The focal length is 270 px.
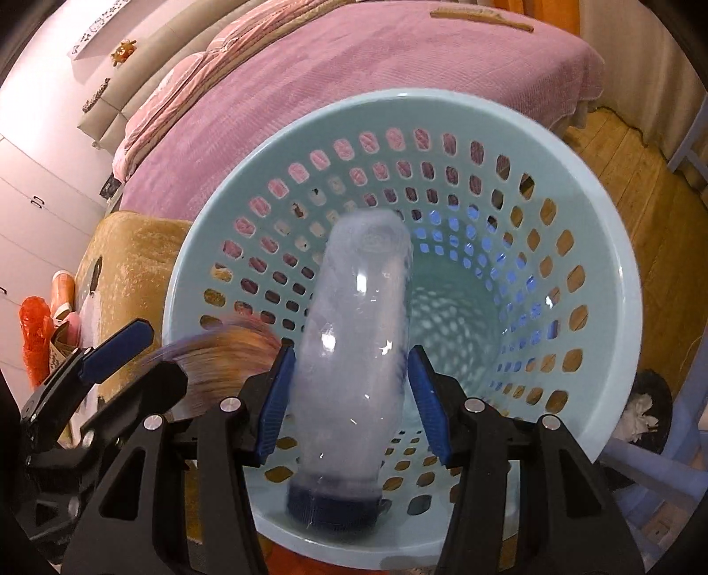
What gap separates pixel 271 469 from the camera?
131mm

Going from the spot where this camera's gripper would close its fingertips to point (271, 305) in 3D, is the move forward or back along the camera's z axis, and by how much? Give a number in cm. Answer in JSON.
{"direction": "forward", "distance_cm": 11.4}

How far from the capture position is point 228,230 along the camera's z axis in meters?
0.192

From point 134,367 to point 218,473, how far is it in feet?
0.474

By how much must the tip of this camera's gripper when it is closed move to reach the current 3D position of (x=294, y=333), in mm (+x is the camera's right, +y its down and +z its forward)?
(-60, 9, 138)

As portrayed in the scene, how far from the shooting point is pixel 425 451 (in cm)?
17.5

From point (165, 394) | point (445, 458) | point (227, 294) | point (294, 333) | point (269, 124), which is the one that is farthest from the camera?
point (269, 124)

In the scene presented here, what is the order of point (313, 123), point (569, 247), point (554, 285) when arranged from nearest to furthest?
point (569, 247)
point (554, 285)
point (313, 123)

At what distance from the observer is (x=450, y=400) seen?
8.1cm

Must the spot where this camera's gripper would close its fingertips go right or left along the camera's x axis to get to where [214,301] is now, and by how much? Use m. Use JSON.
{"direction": "left", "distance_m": 0.109}

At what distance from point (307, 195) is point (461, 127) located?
13.5cm

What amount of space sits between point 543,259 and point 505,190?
1.96 inches

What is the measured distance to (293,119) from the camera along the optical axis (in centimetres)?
48.6

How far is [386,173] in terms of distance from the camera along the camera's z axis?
0.686 ft

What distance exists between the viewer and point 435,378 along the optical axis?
0.092 metres

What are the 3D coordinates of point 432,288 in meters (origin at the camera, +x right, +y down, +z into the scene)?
(0.099, 0.002, 0.336)

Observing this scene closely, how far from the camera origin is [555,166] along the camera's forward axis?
0.095 m

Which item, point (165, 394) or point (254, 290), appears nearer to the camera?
point (165, 394)

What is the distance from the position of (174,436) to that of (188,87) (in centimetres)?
162.6

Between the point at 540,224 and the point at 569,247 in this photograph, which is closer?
the point at 569,247

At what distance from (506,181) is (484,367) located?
0.225 m

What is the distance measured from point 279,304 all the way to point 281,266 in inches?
1.38

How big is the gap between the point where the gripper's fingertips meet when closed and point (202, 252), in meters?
0.138

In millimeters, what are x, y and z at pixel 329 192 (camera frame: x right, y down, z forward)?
(-20, -81, 225)

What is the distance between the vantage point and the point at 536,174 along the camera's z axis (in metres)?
0.112

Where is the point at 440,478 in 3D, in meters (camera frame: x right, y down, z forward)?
(0.049, 0.108, 0.120)
